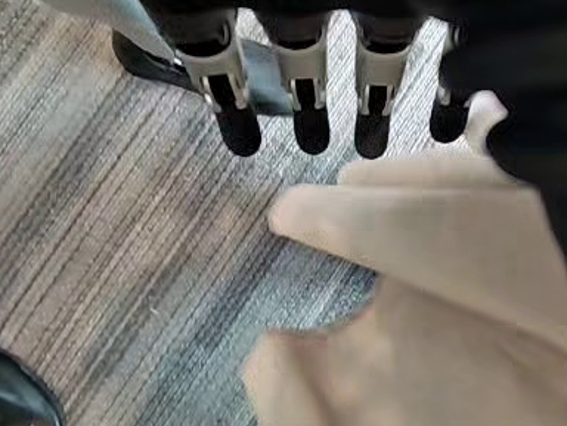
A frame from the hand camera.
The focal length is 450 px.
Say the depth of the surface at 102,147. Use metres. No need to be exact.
0.47 metres

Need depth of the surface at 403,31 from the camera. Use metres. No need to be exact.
0.12 metres

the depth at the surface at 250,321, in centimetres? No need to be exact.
48 centimetres

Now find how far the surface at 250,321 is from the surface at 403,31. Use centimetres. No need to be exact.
41 centimetres

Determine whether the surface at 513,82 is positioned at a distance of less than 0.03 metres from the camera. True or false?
false

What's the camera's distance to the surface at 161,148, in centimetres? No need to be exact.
47 centimetres

